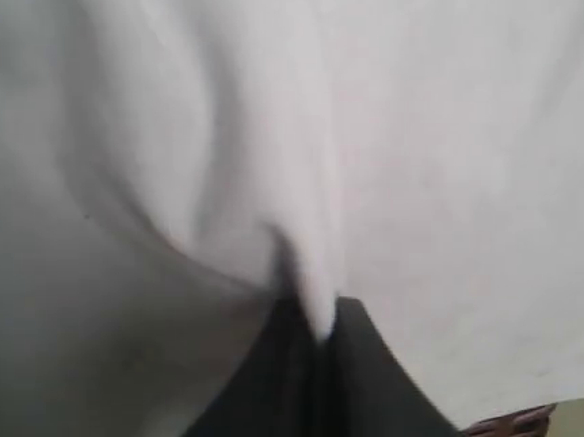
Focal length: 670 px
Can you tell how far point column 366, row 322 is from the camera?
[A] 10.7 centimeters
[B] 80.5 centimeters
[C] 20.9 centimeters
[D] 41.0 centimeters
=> A
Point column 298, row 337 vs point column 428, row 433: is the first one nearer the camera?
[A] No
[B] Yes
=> A
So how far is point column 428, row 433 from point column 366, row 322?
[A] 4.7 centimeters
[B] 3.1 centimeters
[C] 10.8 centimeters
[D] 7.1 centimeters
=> B
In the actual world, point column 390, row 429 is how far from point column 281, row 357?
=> 2.2 centimeters
